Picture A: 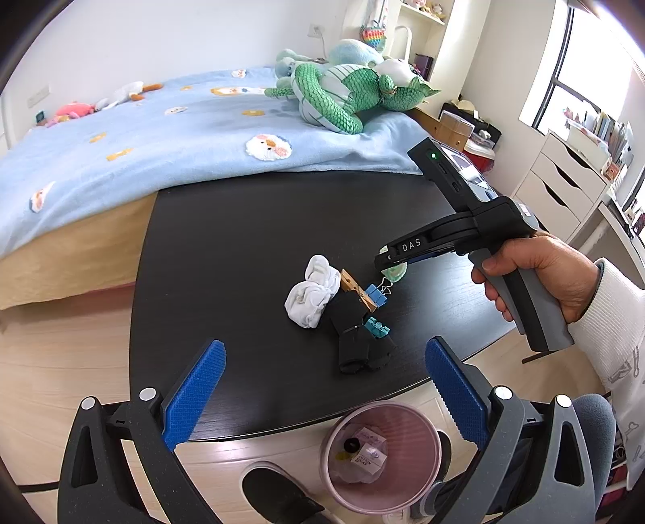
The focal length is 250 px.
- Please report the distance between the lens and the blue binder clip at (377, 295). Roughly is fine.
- Approximately 28 cm.
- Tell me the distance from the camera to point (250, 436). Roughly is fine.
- About 18 cm.
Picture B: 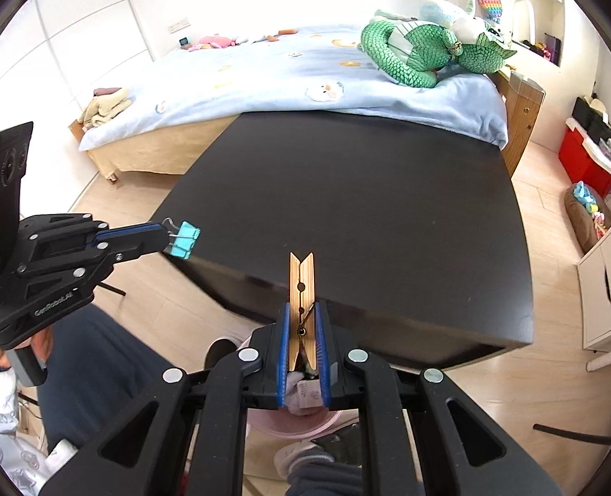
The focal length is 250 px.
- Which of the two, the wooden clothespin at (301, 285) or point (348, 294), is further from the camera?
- It's point (348, 294).
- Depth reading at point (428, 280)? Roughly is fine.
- Approximately 24 cm.
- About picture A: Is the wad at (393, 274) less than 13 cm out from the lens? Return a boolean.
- False
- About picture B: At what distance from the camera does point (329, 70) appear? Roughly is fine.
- Maybe 56 cm.
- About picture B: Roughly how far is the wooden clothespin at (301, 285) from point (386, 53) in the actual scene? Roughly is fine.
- Around 53 cm.
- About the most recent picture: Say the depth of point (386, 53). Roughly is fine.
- 38 cm.
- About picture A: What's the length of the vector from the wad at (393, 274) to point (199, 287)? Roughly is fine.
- Somewhere around 23 cm.
